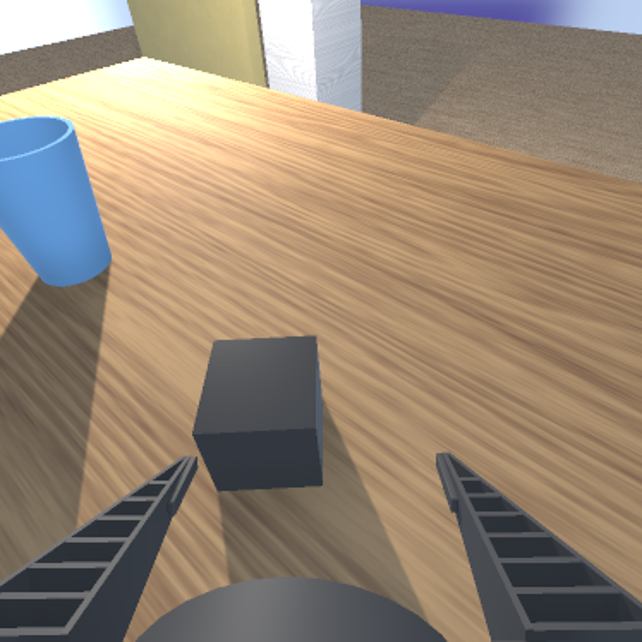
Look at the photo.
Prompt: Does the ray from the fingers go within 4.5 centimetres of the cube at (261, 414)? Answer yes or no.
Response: Yes.

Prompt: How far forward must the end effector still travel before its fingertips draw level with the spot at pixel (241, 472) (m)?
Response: The spot at pixel (241, 472): 0.022 metres.

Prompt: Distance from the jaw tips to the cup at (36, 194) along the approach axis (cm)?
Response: It's 12.0 centimetres.

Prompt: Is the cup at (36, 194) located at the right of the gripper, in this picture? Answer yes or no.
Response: No.

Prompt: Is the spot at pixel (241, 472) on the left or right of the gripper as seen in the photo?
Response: Hmm, left.

